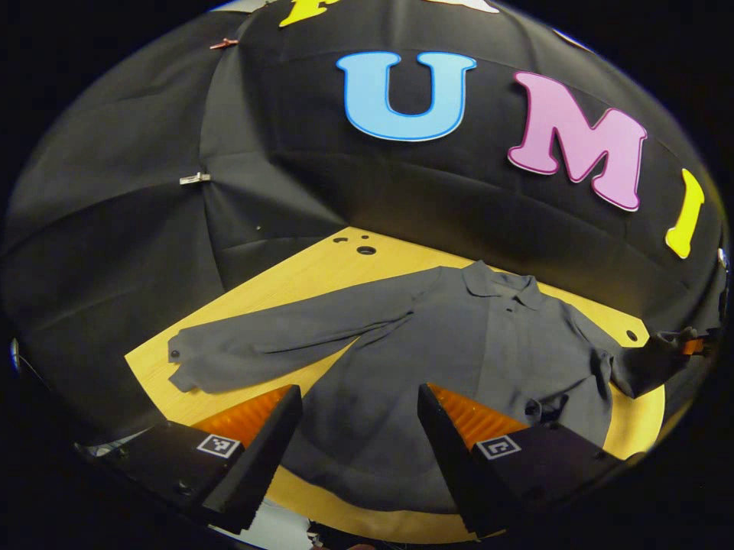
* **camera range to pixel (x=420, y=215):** 24.3 inches.
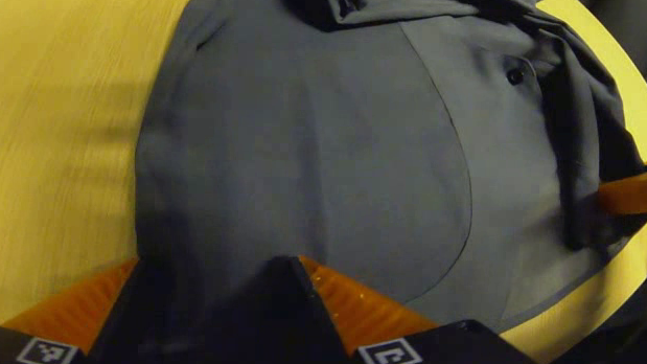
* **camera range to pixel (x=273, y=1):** 9.2 inches.
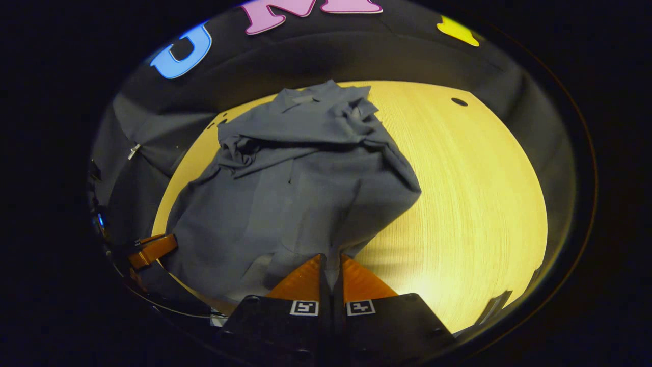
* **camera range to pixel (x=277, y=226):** 8.4 inches.
